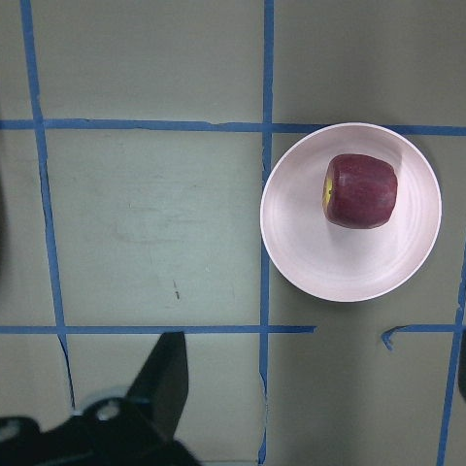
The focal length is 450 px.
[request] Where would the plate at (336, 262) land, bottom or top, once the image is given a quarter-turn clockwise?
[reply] Bottom
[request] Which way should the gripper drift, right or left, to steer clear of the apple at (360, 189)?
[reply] Left
